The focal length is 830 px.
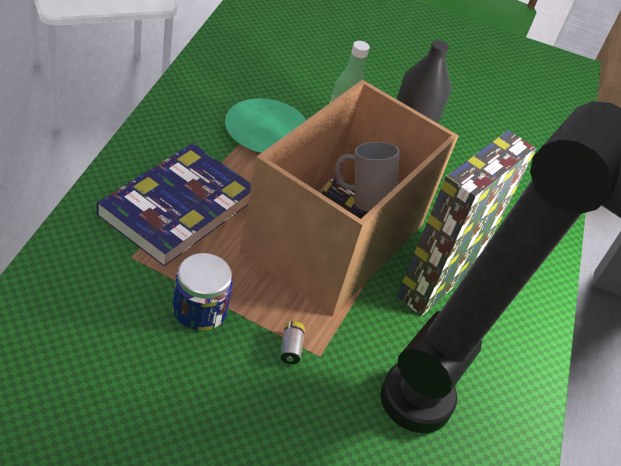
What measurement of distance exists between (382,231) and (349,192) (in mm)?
171

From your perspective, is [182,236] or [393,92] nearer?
[182,236]

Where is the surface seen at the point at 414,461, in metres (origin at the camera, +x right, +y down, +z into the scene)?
(0.151, 0.334, 1.212)

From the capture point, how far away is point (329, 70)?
1847 millimetres

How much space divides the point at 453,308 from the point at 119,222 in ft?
1.992

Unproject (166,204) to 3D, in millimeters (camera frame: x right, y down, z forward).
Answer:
(-248, -49, 1430)

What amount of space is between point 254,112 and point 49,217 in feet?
1.587

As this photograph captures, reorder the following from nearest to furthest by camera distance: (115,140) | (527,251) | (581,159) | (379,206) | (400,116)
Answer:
(581,159), (527,251), (379,206), (400,116), (115,140)

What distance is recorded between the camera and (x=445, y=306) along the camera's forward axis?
1.118m

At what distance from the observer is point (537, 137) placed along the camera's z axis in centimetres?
181.6

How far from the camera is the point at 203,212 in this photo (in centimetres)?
143.4

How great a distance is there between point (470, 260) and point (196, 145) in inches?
21.43

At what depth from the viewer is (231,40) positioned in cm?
185.6

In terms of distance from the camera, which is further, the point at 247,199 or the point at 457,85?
the point at 457,85

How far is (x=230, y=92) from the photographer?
1729 millimetres

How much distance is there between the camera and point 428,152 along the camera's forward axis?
1.448 m

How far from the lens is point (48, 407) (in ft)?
3.824
